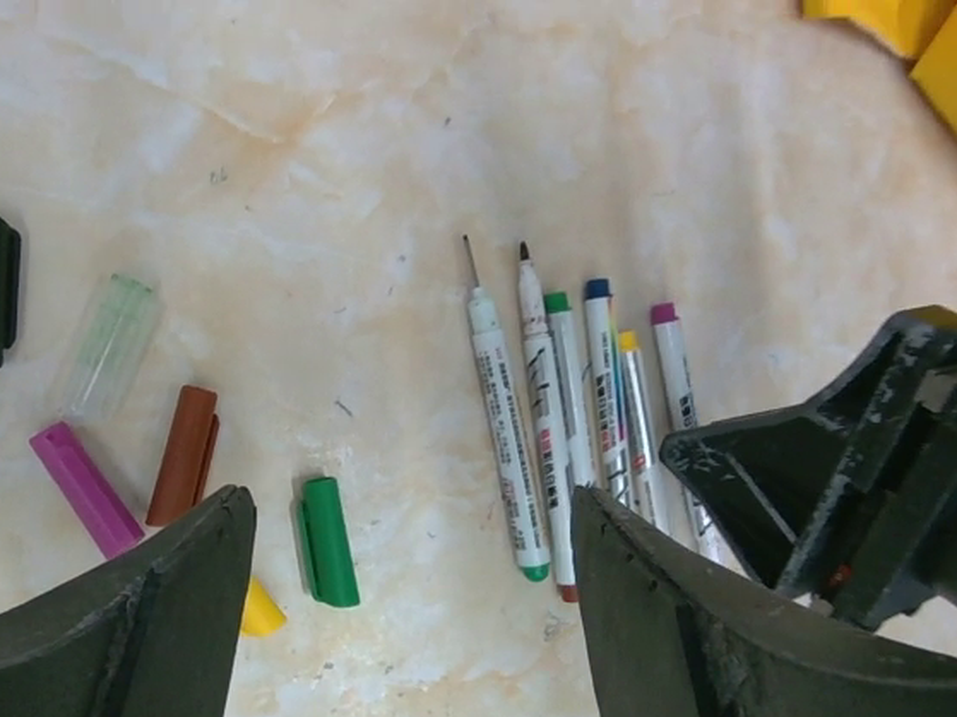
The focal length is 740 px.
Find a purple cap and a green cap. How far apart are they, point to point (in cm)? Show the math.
Purple cap: pixel (103, 514), depth ≈ 20.3 cm
Green cap: pixel (320, 509), depth ≈ 23.4 cm
Difference across the image ≈ 5.6 cm
Depth difference = 23.4 - 20.3 = 3.1 cm
Distance = √(difference across the image² + depth difference²) = √(5.6² + 3.1²) = 6.4 cm
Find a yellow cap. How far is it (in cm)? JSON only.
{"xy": [264, 616], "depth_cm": 22.4}
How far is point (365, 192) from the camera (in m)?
0.251
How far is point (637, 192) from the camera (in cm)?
30.5
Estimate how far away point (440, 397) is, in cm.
26.3
